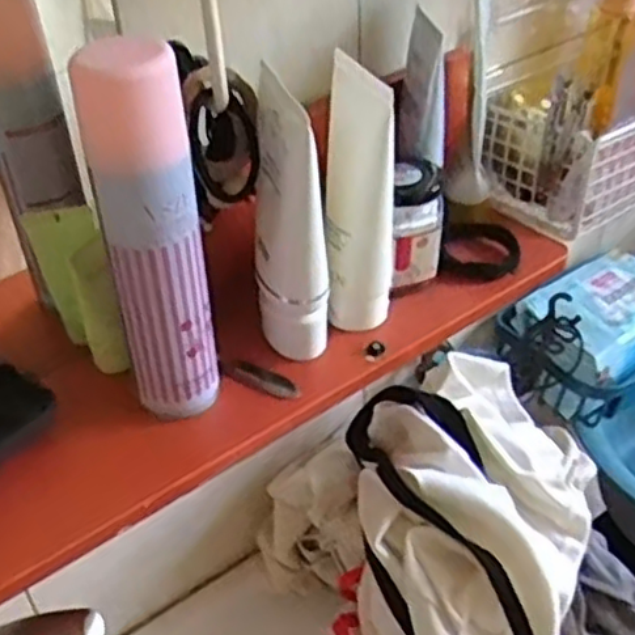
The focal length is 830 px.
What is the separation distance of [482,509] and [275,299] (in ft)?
0.654

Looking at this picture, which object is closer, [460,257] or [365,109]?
[365,109]

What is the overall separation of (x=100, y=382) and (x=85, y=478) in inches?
2.29

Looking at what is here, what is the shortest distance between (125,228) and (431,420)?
294 millimetres

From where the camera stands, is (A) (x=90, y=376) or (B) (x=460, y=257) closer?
(A) (x=90, y=376)

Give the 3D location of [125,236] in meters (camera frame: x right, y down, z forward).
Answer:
(-0.084, -0.035, 0.359)

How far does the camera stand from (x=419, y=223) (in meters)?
0.484

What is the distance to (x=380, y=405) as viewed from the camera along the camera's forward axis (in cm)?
60.5

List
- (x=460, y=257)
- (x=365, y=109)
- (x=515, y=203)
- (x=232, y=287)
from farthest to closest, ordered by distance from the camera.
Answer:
(x=515, y=203)
(x=460, y=257)
(x=232, y=287)
(x=365, y=109)

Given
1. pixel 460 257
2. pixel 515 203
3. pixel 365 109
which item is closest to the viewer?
pixel 365 109

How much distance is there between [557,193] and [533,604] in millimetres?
270

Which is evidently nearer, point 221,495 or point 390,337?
point 390,337

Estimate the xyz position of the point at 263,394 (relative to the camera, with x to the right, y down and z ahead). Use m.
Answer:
(-0.029, 0.042, 0.448)

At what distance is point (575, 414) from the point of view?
71.4cm

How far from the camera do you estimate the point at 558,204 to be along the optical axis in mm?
581

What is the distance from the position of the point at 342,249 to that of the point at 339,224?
14 mm

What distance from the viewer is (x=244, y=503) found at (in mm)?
642

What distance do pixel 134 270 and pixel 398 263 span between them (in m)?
0.178

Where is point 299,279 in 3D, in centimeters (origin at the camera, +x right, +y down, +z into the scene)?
(-1.0, -1.9, 43.0)

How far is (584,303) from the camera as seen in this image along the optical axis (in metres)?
0.735

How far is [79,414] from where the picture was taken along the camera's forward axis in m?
0.427

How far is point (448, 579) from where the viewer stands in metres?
0.537

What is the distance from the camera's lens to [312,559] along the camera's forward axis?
645mm
